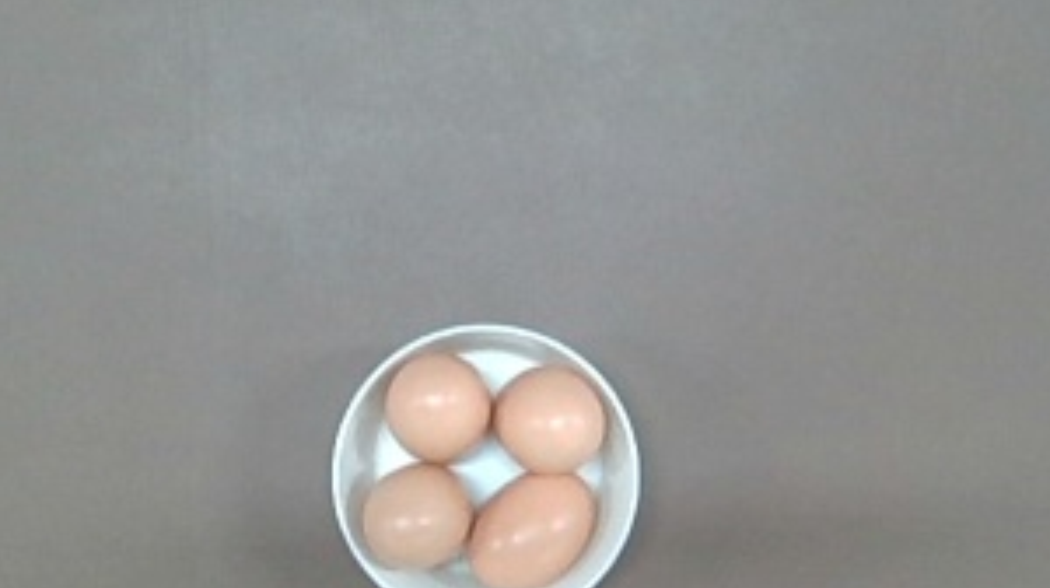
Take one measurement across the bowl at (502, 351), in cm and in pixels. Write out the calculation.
Real size ≈ 12.0 cm
Edges: (334, 477), (638, 477)
Size in the image = 638 - 334 = 304 px
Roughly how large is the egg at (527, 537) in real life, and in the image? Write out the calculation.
Real size ≈ 5.4 cm
Edges: (482, 583), (581, 484)
Size in the image = sqrt((581 - 482)^2 + (583 - 484)^2) = 140 px
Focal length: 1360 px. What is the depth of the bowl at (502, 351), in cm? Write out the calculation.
Distance from the camera = focal length * real size / size in the image = 1360 * 12.0 / 304 = 53.7 cm
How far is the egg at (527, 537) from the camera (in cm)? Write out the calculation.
Distance from the camera = focal length * real size / size in the image = 1360 * 5.4 / 140 = 52.5 cm
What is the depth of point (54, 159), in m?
0.558
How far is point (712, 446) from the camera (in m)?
0.567
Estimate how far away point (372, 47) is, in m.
0.551
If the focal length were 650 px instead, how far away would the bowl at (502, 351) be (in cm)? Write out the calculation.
Distance from the camera = focal length * real size / size in the image = 650 * 12.0 / 304 = 25.7 cm
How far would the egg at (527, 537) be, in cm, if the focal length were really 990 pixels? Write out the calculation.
Distance from the camera = focal length * real size / size in the image = 990 * 5.4 / 140 = 38.2 cm
